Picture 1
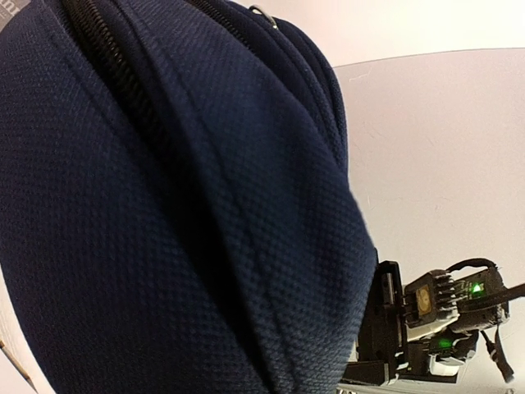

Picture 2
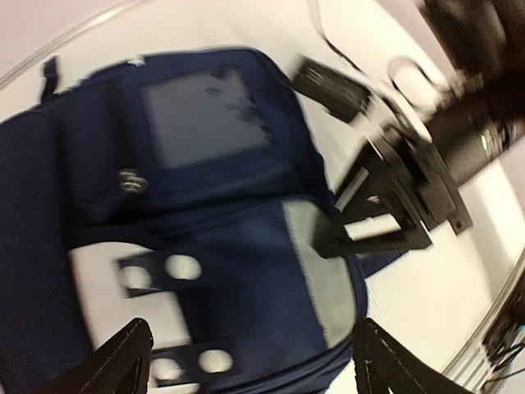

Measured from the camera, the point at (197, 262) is 6.9in away.
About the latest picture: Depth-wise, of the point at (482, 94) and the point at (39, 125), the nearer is the point at (482, 94).
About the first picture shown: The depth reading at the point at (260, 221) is 2.5in.
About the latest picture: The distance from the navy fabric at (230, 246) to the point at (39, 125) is 7.0in.
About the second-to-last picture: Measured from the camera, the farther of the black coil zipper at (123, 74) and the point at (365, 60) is the point at (365, 60).
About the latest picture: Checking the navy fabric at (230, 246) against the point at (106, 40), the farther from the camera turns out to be the point at (106, 40).
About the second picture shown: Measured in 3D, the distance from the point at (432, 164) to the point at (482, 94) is 2.9in.
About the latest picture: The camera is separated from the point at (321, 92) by 6.6in.
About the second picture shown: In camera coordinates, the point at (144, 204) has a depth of 7.0in.
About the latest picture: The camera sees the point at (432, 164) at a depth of 5.5in.
